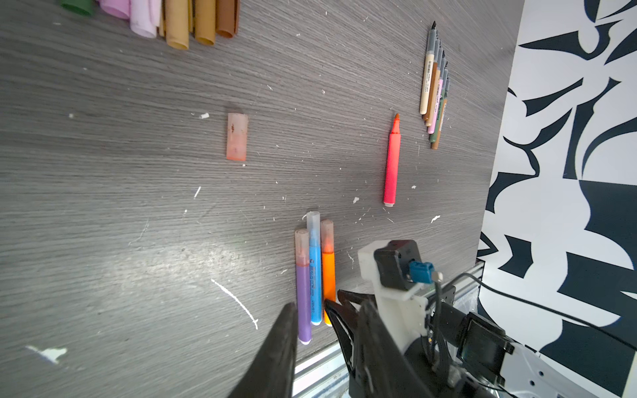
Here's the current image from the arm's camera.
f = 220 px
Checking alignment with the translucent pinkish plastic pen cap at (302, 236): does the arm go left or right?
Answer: left
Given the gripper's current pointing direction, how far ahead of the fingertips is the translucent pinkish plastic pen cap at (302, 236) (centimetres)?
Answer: 12.9
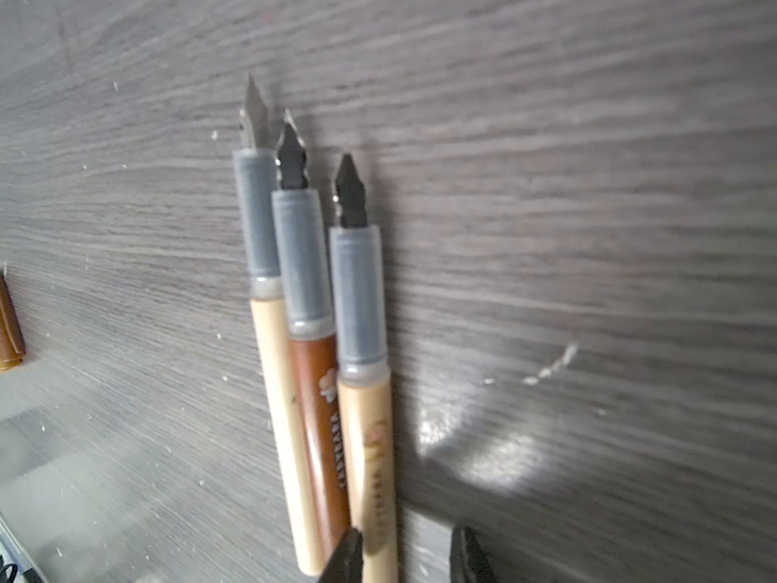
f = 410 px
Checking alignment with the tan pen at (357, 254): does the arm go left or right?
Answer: left
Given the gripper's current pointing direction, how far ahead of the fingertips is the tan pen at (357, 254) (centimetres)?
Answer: 1.8
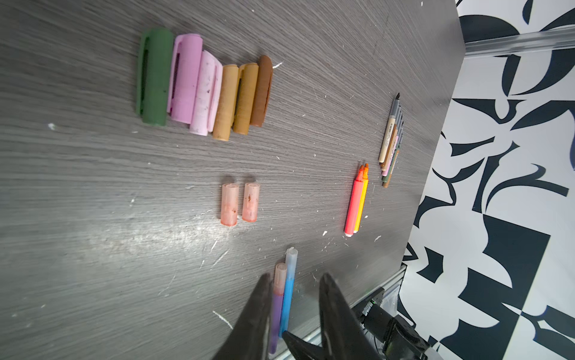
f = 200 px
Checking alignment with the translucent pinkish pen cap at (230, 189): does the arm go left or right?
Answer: left
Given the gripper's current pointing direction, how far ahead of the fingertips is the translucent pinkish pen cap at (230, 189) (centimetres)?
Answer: 9.5
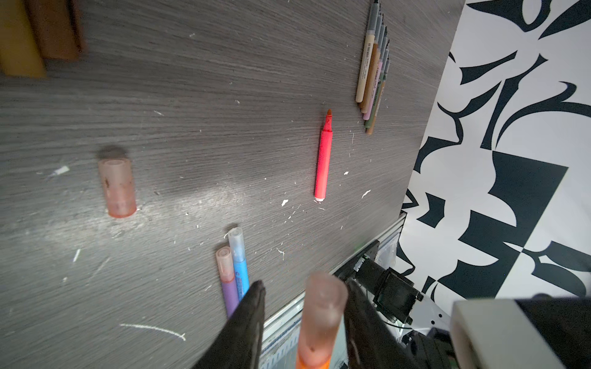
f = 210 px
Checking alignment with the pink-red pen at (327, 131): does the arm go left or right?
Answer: right
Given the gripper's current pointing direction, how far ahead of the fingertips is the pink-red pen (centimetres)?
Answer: 20.0
